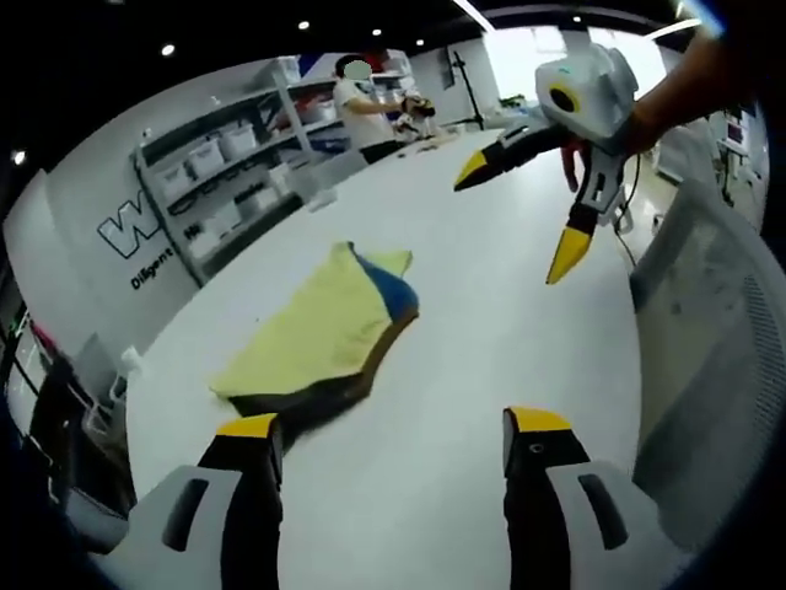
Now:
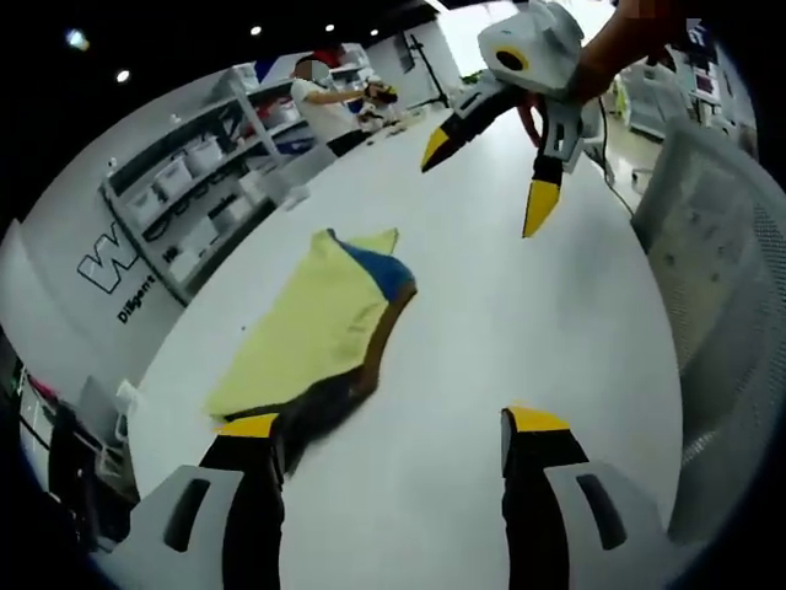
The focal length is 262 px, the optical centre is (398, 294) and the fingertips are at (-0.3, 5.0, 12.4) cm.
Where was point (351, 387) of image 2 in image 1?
[348, 389]
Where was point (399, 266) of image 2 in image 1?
[407, 289]
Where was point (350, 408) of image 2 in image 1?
[344, 407]
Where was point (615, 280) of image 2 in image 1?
[601, 323]
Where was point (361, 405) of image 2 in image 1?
[354, 406]
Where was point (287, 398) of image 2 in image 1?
[290, 391]
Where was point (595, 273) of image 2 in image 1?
[584, 317]
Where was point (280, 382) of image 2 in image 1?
[284, 376]
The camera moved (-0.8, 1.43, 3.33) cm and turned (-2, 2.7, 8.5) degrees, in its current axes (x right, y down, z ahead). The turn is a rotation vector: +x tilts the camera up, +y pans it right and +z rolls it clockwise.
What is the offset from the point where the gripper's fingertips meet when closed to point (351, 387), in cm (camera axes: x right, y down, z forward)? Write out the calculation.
Match in image 1: (348, 389)
Lens distortion: small
Corrected for the turn = (348, 389) rotated by (2, -2.7, -8.5) degrees = (350, 387)
Shift in x = 350 − 351 = -1 px, too small to triangulate
Depth by eye ≈ 23.2 cm
Right of the camera ≈ -4.3 cm
Down from the camera ≈ 8.7 cm
Offset = (right, down, depth) − fingertips = (-4.3, 8.7, 23.2) − (-0.3, 5.0, 12.4) = (-4.0, 3.7, 10.8) cm
If I closed now, would that point be between the fingertips? no
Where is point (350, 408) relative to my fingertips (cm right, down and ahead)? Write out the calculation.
Match in image 1: (344, 407)
Lens distortion: small
Corrected for the turn = (344, 407) rotated by (2, -2.7, -8.5) degrees = (349, 405)
Shift in y = 405 − 408 = -3 px, too small to triangulate
Depth by eye ≈ 22.3 cm
Right of the camera ≈ -4.4 cm
Down from the camera ≈ 10.6 cm
Offset = (right, down, depth) − fingertips = (-4.4, 10.6, 22.3) − (-0.3, 5.0, 12.4) = (-4.1, 5.6, 9.9) cm
If I closed now, would that point be between the fingertips? no
